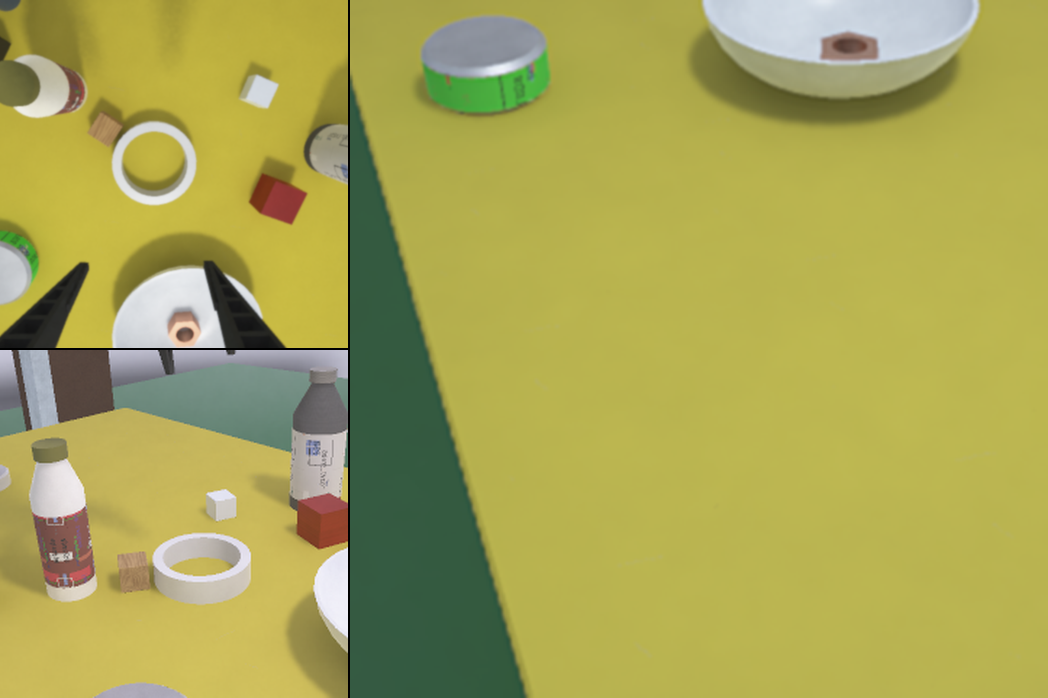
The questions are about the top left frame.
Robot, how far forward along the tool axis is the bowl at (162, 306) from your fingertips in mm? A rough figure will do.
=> 209
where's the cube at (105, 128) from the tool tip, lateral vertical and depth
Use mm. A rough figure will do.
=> left: 53, then up: 64, then forward: 177
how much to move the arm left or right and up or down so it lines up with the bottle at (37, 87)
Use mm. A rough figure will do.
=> left: 77, then up: 101
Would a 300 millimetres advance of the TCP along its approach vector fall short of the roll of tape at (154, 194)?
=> no
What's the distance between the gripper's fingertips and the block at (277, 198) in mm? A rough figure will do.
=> 226
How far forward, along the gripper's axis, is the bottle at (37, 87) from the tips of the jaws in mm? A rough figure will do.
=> 60
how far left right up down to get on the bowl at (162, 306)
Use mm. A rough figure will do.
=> right: 8, then down: 177
